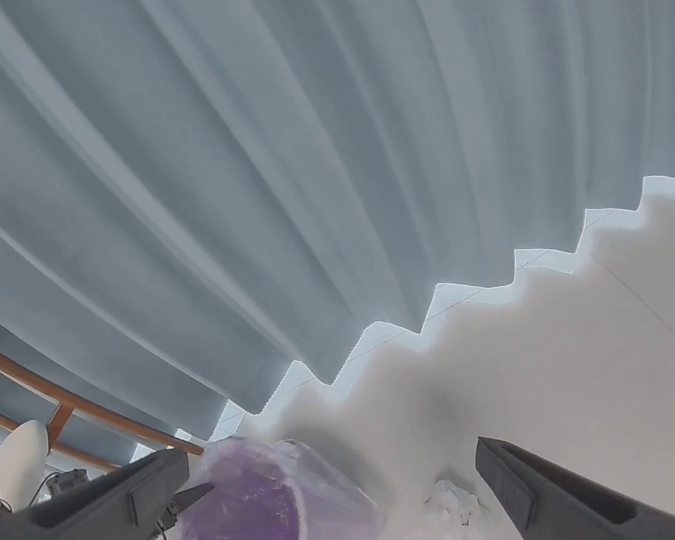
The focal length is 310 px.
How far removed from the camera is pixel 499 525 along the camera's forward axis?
365 millimetres

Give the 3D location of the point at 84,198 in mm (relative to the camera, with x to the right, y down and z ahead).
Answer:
(-373, -113, 384)

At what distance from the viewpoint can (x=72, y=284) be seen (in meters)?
0.390

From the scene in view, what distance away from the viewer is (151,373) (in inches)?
24.16

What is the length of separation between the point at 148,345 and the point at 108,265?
16.2cm

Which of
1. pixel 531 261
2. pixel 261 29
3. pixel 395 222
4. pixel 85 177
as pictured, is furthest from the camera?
pixel 531 261

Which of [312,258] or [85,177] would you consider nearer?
[85,177]

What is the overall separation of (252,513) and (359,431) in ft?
0.865

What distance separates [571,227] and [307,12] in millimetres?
617

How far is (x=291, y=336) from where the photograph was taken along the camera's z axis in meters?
0.591

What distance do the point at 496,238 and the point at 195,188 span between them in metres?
0.520

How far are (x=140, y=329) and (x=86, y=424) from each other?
18.45 inches

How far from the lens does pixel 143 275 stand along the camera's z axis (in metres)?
0.475

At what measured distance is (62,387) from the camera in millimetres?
475

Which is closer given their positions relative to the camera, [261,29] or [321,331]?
[261,29]

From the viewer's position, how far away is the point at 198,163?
404 mm

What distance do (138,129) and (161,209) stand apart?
4.17 inches

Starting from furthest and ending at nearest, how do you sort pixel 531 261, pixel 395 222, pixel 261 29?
pixel 531 261 → pixel 395 222 → pixel 261 29

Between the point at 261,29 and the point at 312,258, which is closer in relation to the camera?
the point at 261,29

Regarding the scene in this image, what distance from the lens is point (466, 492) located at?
0.398m

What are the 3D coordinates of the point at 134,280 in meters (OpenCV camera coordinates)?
(-0.339, 0.012, 0.466)

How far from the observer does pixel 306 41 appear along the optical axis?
0.322m

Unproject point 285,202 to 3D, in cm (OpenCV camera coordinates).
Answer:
(-8.1, -10.7, 48.8)
